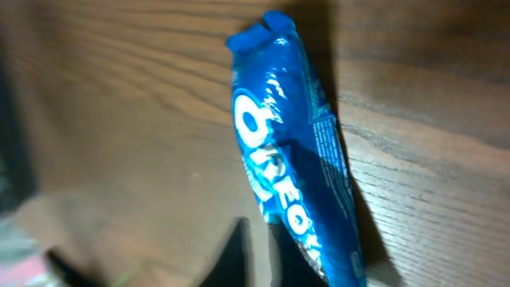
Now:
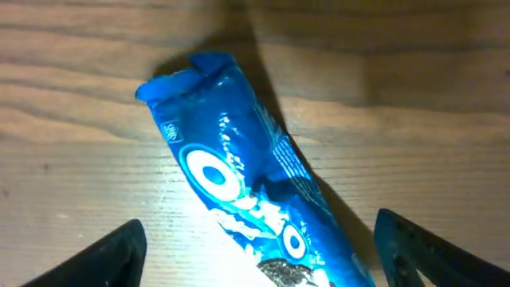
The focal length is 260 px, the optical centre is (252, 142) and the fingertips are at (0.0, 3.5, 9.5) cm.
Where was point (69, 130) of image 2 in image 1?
[214, 112]
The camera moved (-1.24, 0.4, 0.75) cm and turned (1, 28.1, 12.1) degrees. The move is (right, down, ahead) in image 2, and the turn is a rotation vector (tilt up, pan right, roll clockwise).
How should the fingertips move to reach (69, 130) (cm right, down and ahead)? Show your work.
Match in image 1: (214, 112)
Lens distortion: small, but the shift is too small to rely on once the turn is undone
Estimated depth ≈ 14.7 cm
Right of the camera ≈ -10.5 cm
Down from the camera ≈ -0.7 cm
From the fingertips = (right, down, depth) − fingertips = (-10.5, -0.7, 14.7) − (0.0, 3.5, 9.5) = (-10.5, -4.2, 5.2) cm
Would the fingertips close on that exact spot? no
